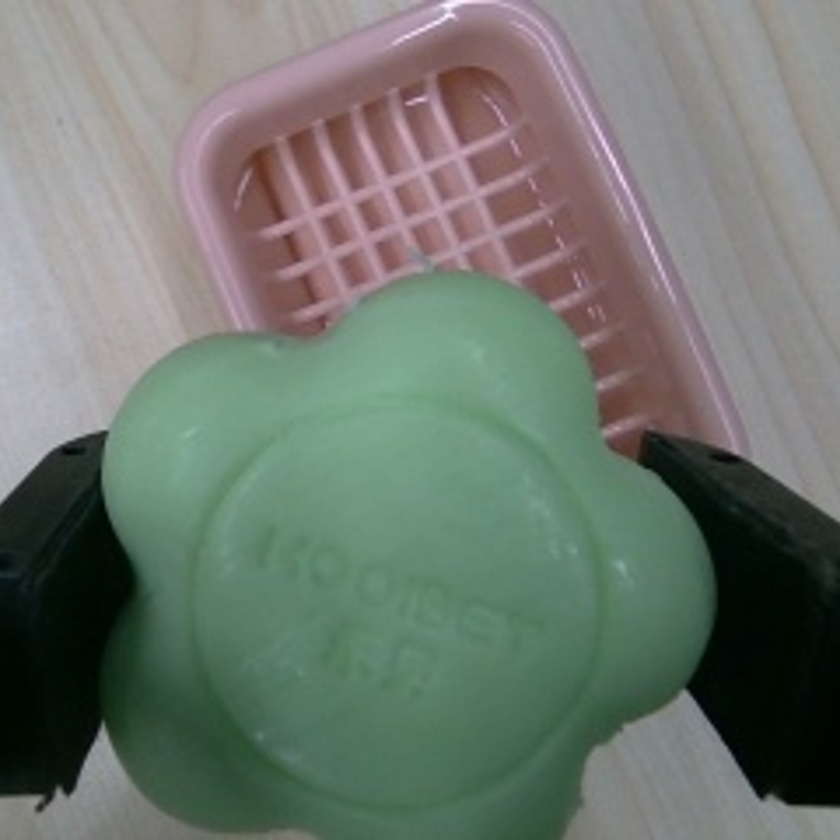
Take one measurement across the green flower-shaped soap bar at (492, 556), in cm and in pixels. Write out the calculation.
True size ~ 5.3 cm
Endpoints: (131, 556), (705, 556)
Size in the image = 705 - 131 = 574 px
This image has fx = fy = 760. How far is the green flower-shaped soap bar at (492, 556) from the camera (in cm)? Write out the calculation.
Distance = focal length * true size / size in the image = 760 * 5.3 / 574 = 7.0 cm
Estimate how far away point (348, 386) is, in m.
0.068
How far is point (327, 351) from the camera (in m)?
0.071
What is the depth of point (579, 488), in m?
0.066
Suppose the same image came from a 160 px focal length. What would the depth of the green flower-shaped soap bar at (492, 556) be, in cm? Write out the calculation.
Distance = focal length * true size / size in the image = 160 * 5.3 / 574 = 1.5 cm
